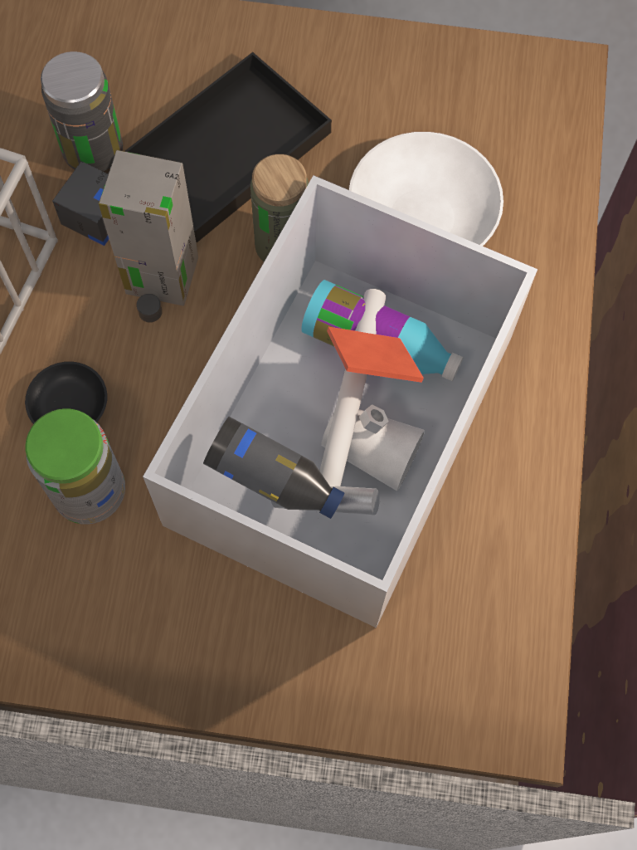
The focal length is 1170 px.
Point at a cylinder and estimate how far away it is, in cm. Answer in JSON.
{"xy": [149, 308], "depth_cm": 136.5}
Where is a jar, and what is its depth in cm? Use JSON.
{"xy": [81, 109], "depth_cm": 133.5}
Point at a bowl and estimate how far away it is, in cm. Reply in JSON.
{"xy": [66, 391], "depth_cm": 134.5}
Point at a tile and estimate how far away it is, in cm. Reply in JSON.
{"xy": [374, 354], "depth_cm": 124.4}
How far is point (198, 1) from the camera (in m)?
1.55
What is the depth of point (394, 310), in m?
1.33
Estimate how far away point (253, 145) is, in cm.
146.9
